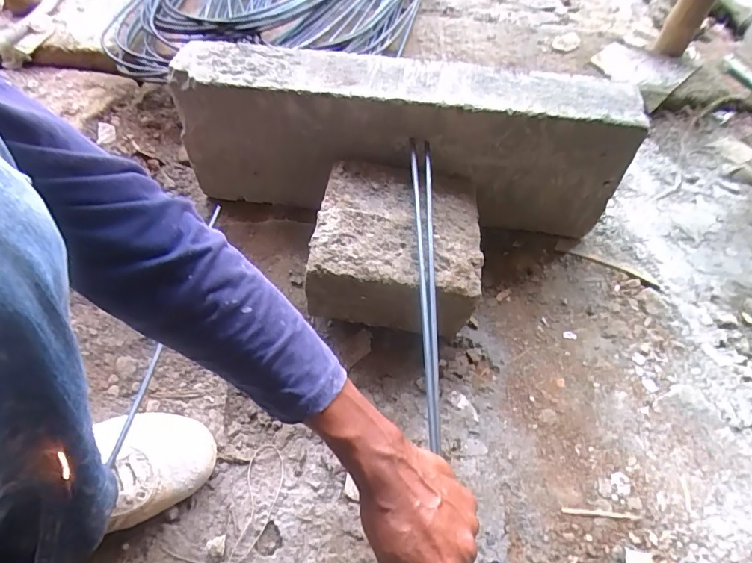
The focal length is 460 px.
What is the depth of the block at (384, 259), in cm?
59.9
